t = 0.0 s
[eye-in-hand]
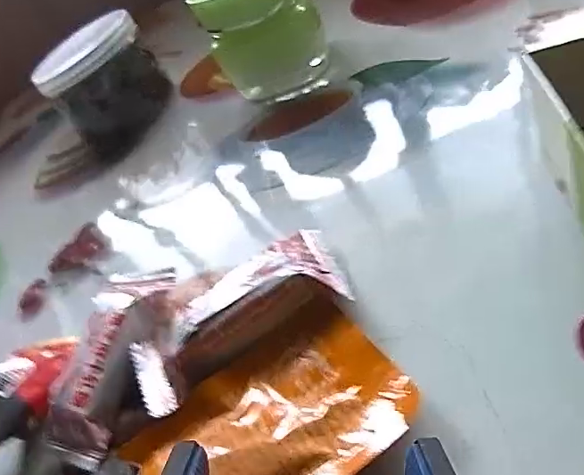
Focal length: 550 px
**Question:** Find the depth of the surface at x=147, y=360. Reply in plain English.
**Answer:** 0.172 meters, roughly.

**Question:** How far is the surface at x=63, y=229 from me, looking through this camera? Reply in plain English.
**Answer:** The camera is 0.278 meters from the surface at x=63, y=229.

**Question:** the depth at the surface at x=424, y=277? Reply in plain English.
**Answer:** About 0.159 meters.

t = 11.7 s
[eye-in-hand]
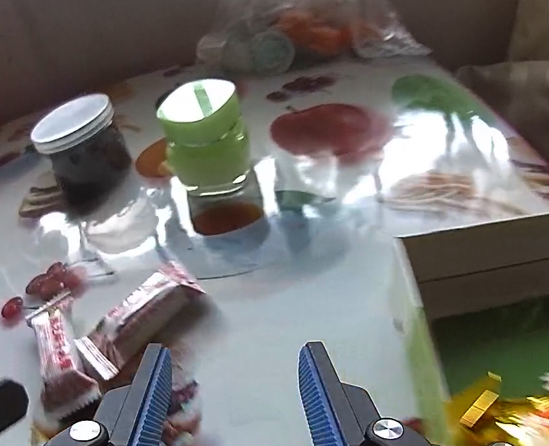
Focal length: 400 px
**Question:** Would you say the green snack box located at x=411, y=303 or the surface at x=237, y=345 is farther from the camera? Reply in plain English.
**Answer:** Probably the surface at x=237, y=345.

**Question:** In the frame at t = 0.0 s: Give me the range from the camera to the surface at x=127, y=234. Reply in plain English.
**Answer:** It's 0.245 meters away.

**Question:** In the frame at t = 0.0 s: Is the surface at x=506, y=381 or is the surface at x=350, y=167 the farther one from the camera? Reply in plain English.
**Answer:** The surface at x=350, y=167 is further.

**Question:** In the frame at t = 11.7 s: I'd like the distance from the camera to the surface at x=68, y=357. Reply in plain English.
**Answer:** Somewhere near 0.168 meters.

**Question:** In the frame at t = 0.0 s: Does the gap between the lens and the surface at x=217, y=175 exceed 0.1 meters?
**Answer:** Yep.

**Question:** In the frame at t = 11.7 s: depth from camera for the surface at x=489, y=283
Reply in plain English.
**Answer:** Its depth is about 0.183 meters.

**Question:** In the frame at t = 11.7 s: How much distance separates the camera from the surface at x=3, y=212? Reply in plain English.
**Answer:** The depth is 0.302 meters.

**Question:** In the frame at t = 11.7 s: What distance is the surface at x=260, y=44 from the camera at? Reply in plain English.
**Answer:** Around 0.390 meters.

